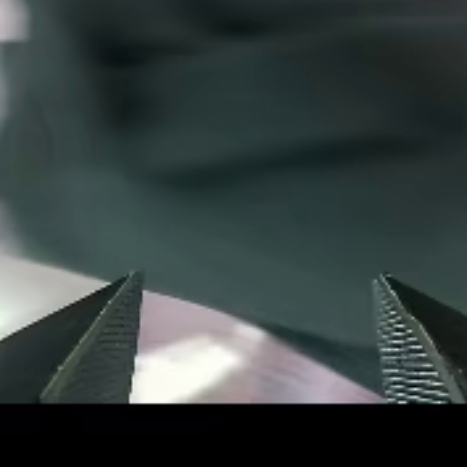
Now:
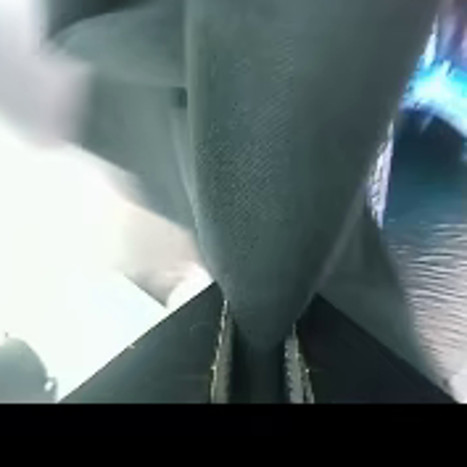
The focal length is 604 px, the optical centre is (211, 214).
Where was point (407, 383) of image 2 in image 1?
on the gripper
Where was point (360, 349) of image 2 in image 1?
on the gripper
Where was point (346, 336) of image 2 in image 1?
on the gripper
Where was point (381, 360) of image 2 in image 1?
on the gripper
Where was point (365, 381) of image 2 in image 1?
on the gripper
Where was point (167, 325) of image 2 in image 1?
on the gripper
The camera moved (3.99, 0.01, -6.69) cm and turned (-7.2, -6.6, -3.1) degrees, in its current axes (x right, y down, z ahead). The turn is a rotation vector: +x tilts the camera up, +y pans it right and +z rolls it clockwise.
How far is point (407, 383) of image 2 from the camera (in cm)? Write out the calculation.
Same point in image 1: it moves with the camera, so can't triangulate
Depth ≈ 10.8 cm
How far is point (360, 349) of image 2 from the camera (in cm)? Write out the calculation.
Same point in image 1: it moves with the camera, so can't triangulate
Depth ≈ 12.4 cm
